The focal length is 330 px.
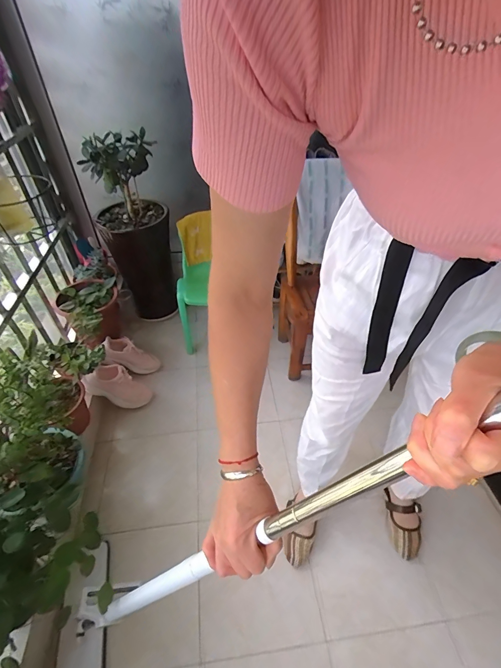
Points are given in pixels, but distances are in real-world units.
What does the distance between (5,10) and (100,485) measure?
1.558 meters

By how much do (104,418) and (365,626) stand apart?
38.30 inches

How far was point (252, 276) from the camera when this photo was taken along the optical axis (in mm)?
345

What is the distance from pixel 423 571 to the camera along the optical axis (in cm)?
87.3

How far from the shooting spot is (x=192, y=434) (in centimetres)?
118.5

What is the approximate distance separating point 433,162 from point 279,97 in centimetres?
11.1

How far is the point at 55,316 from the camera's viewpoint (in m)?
1.232

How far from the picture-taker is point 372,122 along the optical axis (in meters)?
0.205

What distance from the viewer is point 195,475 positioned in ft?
3.574

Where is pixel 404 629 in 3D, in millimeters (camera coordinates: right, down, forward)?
(369, 708, 792)

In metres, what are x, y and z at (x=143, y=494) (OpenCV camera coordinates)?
(-0.340, 0.511, 1.052)

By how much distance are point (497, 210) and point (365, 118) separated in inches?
4.65

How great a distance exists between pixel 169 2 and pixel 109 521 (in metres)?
1.755

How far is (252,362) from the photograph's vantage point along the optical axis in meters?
0.386

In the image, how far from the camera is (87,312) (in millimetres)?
1094

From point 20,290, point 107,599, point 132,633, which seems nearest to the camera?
point 107,599

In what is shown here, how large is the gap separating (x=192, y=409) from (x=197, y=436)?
114mm

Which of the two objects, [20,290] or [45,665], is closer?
[45,665]

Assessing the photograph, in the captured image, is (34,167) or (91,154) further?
(34,167)

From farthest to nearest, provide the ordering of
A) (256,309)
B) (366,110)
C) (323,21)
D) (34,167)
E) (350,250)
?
1. (34,167)
2. (350,250)
3. (256,309)
4. (366,110)
5. (323,21)

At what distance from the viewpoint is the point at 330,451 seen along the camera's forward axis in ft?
2.480

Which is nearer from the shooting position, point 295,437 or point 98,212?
point 295,437

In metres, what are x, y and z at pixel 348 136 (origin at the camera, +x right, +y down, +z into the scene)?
(0.066, -0.132, 0.222)
